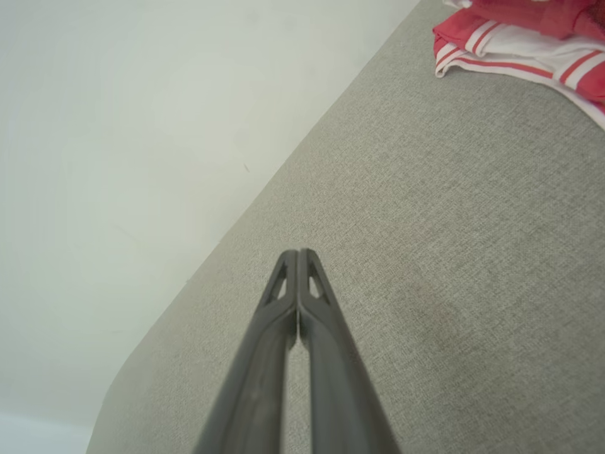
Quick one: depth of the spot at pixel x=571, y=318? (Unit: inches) 4.7 inches
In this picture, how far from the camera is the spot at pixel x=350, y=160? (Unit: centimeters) 32.3 centimeters
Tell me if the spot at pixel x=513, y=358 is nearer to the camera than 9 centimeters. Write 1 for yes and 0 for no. 0
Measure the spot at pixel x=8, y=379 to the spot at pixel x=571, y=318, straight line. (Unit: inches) 46.6 inches
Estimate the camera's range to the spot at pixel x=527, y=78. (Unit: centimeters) 19.0 centimeters
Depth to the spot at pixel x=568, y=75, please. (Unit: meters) 0.154 meters
